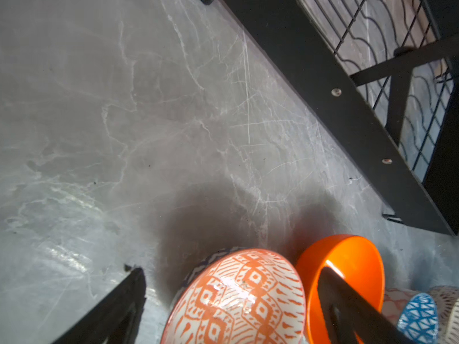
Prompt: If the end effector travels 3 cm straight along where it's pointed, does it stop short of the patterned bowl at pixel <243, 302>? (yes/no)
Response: yes

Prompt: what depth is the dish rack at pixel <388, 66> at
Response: 13.6 cm

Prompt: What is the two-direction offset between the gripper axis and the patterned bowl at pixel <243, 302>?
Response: right: 1.0 cm, down: 9.0 cm

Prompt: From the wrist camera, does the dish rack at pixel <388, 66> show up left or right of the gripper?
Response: right

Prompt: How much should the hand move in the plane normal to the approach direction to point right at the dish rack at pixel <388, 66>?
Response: right: 11.2 cm, up: 8.7 cm

